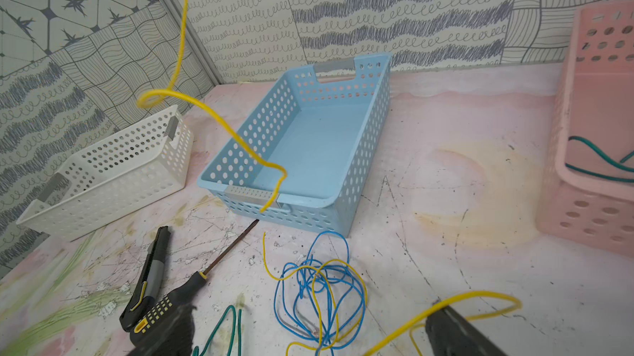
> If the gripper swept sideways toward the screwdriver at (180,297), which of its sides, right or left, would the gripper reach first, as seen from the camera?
right
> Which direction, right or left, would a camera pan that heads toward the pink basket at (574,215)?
right
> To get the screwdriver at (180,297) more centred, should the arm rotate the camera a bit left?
yes
